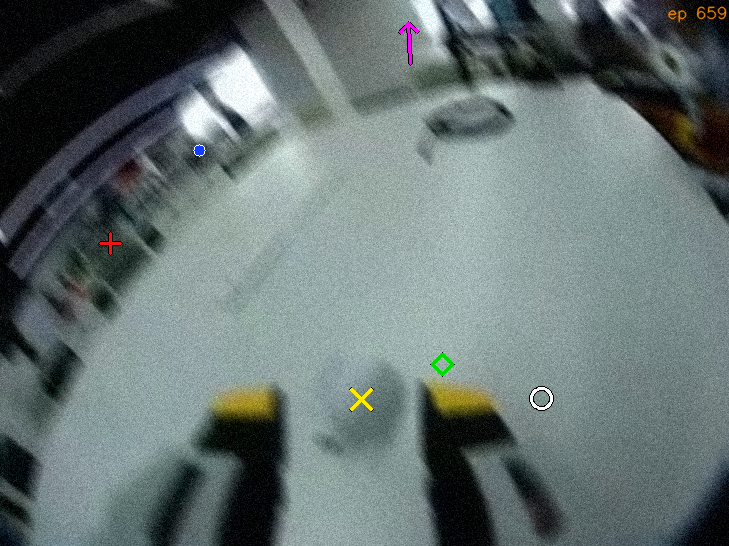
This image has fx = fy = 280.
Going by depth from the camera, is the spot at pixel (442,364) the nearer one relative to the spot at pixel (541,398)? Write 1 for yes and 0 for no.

0

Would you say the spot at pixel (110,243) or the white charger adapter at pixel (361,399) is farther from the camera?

The spot at pixel (110,243)

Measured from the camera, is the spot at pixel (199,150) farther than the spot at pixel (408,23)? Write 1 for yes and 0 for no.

0

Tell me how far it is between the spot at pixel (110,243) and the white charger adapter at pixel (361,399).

1.97 m

